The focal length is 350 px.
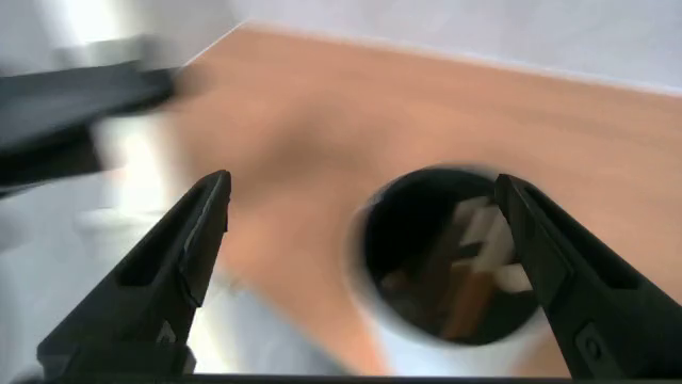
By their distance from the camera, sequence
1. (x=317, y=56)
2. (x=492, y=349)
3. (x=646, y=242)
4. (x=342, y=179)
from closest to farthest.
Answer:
(x=492, y=349), (x=646, y=242), (x=342, y=179), (x=317, y=56)

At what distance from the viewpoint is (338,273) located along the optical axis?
1.624 feet

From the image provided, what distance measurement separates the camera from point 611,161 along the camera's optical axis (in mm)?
509

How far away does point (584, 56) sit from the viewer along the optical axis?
60.1cm

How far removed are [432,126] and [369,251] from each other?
0.44 metres

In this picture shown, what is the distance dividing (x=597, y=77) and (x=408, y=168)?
377 millimetres

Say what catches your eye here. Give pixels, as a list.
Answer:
- holder (368, 288)

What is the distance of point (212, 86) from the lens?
935 mm

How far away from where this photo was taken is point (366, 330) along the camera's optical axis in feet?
1.43

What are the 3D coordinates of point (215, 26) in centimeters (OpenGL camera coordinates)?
(-35.8, 47.6, -101.1)

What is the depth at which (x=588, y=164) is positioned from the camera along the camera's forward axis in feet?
1.68

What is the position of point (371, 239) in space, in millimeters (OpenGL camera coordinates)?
(25, -38, -272)

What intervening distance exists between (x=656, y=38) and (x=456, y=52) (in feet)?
1.06

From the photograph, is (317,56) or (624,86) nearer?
(624,86)

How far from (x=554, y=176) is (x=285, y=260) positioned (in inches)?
16.55

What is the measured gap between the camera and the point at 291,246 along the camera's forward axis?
0.54 m

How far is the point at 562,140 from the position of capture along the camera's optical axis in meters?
0.56

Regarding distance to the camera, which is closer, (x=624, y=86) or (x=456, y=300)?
(x=456, y=300)
